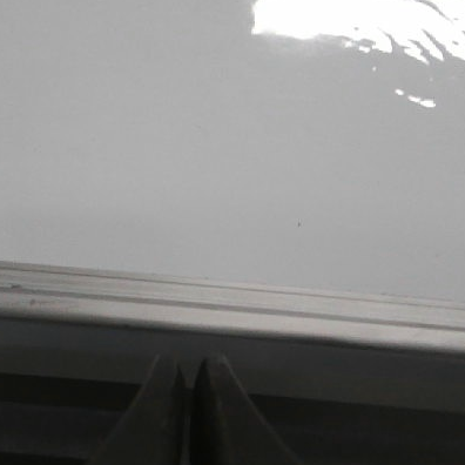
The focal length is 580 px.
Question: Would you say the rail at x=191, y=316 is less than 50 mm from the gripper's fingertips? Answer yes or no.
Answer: no

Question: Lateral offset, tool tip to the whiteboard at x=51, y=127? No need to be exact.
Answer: left by 0.05 m

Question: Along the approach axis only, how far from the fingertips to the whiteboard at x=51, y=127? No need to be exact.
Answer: 0.12 m

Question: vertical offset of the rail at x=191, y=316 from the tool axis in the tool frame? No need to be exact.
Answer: down by 0.02 m

